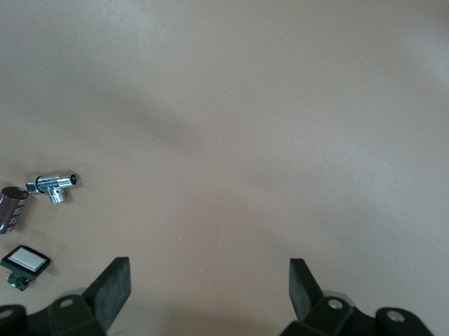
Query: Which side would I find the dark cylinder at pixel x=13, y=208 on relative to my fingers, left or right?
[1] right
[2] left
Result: [2] left
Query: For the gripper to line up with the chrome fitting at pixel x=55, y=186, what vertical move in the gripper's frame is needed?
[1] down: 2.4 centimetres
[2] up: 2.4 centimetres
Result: [2] up: 2.4 centimetres
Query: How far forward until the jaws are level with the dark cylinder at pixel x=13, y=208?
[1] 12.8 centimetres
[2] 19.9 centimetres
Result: [2] 19.9 centimetres
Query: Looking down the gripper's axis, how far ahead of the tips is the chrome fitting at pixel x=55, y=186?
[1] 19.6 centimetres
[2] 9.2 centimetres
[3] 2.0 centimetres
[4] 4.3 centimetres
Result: [1] 19.6 centimetres
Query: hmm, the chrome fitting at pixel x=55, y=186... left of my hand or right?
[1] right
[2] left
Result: [2] left
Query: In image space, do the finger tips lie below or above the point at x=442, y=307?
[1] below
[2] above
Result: [2] above
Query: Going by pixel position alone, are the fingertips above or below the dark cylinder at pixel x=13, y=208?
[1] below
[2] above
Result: [1] below
